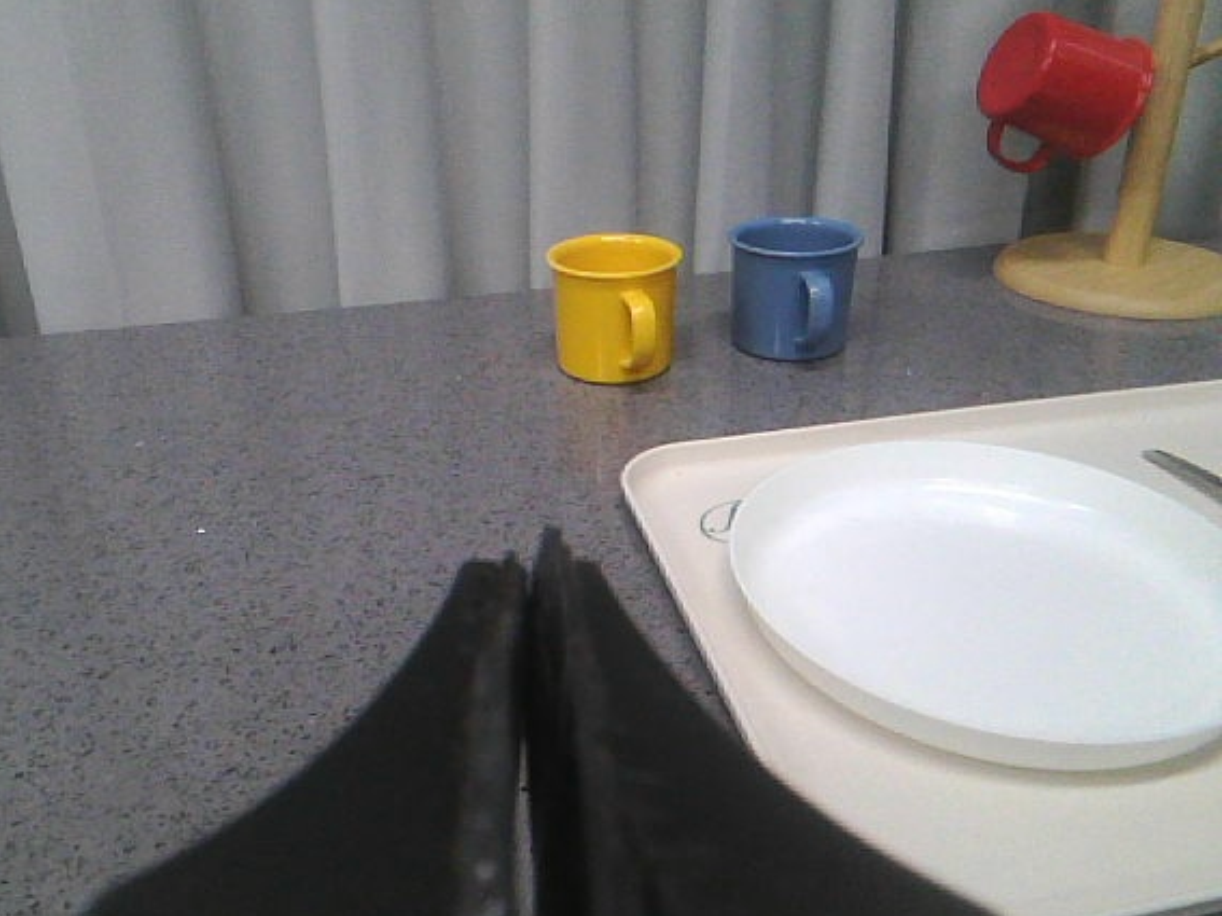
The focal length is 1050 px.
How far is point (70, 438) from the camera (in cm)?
55.7
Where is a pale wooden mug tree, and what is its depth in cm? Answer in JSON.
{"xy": [1128, 272], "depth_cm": 69.4}
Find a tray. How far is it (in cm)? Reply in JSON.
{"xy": [1076, 854], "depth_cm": 29.0}
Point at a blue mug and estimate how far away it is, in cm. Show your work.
Location: (794, 261)
Edges: (733, 288), (852, 288)
Apparent span = 852 - 733 = 119 px
Real span ≈ 6.6 cm
Distance = focal length · real span / apparent span = 1050 · 6.6 / 119 = 58.2 cm
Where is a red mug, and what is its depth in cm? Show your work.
Location: (1072, 82)
Edges: (980, 76), (1135, 122)
Apparent span = √((1135 - 980)² + (122 - 76)²) = 162 px
Real span ≈ 9.3 cm
Distance = focal length · real span / apparent span = 1050 · 9.3 / 162 = 60.3 cm
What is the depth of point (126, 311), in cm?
70.9
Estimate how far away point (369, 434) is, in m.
0.548
